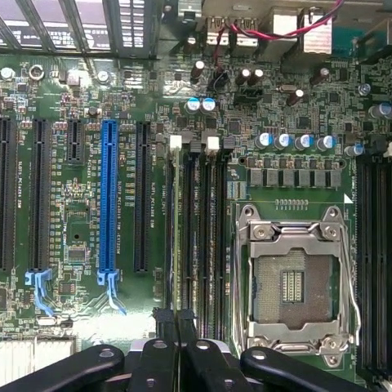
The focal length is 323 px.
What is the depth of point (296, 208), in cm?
20.6
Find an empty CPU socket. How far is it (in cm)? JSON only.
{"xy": [294, 282], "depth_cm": 20.2}
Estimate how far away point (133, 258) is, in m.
0.198
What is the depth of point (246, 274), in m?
0.200
